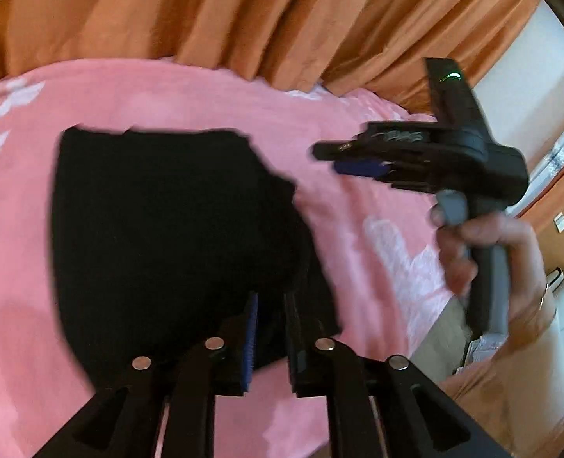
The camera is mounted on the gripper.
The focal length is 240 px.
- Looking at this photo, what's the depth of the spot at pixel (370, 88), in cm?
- Relative to the camera, the spot at pixel (370, 88) sits at a depth of 73.4 cm.
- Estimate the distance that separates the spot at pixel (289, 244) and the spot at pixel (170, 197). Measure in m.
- The segment joining the spot at pixel (289, 244) and the spot at pixel (170, 197) has a length of 0.115 m.
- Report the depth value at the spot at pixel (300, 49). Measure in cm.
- The camera sees the spot at pixel (300, 49) at a depth of 38.6 cm.
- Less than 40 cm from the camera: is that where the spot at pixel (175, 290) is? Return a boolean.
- True
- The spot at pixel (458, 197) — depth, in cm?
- Looking through the camera, the spot at pixel (458, 197) is about 14.6 cm away.
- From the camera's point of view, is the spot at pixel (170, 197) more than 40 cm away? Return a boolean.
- False
